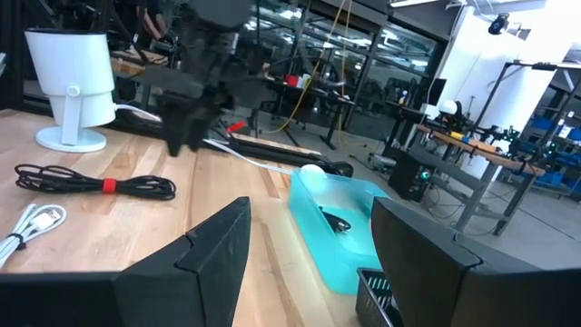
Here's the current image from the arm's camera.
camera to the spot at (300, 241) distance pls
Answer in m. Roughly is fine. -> The camera is 0.45 metres from the spot at (300, 241).
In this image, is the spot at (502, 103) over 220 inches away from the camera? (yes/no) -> no
